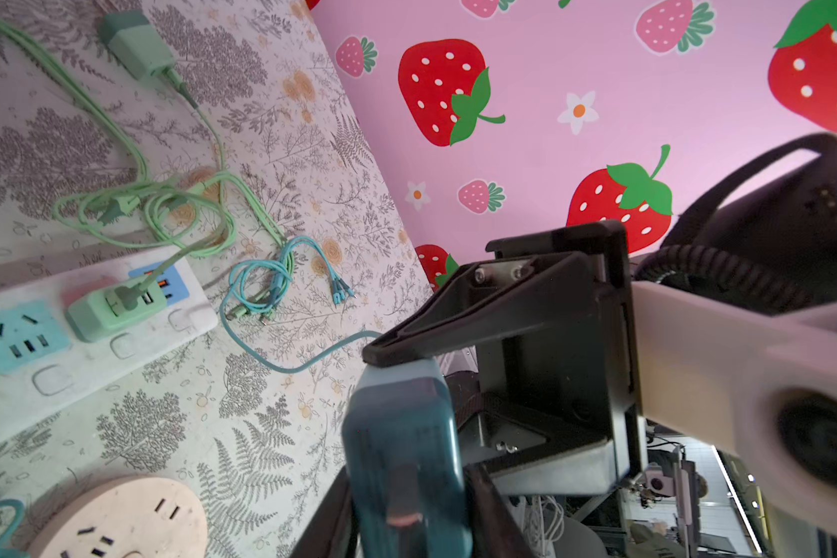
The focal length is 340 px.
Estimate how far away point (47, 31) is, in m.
0.280
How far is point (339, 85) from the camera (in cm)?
64.1
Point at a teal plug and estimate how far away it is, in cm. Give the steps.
Position in the image: (129, 36)
Edge pixels: (118, 58), (154, 29)
Size in pixels = sqrt((154 - 118)^2 + (58 - 29)^2) = 46 px
Physical size ≈ 4.4 cm
Distance from the camera = focal length * physical size / size in pixels = 340 * 4.4 / 46 = 32.5 cm
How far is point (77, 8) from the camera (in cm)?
30.3
